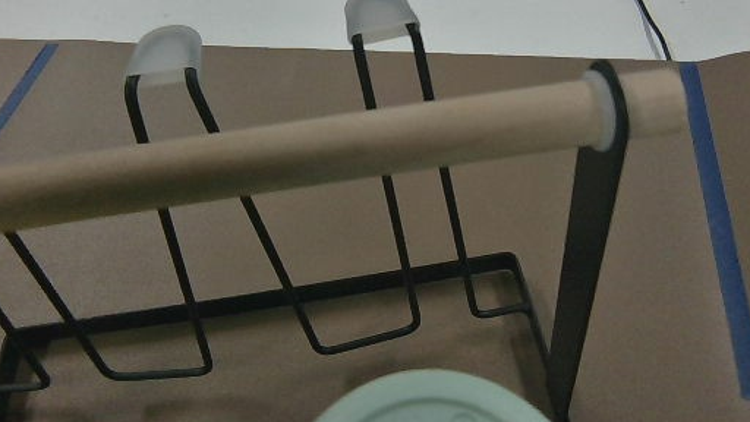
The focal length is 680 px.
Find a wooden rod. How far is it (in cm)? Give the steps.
Position in the image: (295, 150)
Endpoints: (261, 126), (271, 191)
Apparent span = sqrt((271 - 261)**2 + (191 - 126)**2) = 66 px
Actual span ~ 1.4 cm
Distance = focal length * actual span / apparent span = 680 * 1.4 / 66 = 14.4 cm
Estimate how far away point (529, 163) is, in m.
0.353
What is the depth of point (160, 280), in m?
0.322
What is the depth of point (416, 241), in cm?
32.6
